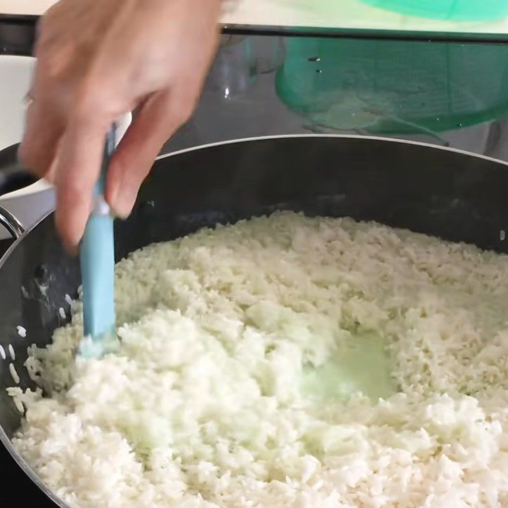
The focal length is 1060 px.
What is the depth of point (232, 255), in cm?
81.3
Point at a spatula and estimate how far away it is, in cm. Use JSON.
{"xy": [98, 267], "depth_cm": 66.2}
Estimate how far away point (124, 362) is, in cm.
69.7
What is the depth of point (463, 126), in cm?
80.9
